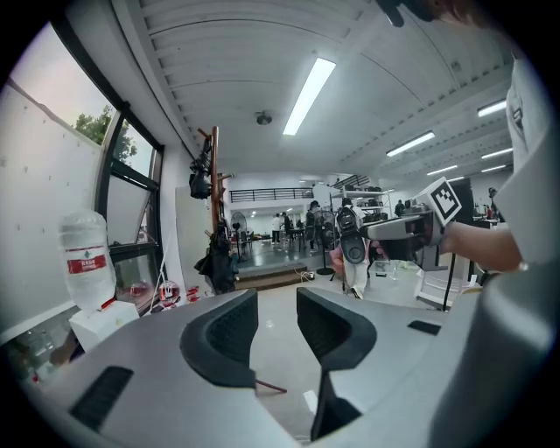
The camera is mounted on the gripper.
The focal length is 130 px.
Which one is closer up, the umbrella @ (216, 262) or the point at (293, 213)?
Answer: The umbrella @ (216, 262).
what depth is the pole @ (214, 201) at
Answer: Approximately 0.56 m.
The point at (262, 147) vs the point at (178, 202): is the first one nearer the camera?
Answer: No.
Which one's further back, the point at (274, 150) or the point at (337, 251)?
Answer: The point at (274, 150).
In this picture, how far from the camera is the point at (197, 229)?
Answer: Approximately 1.58 m.
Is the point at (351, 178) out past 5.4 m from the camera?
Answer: No.
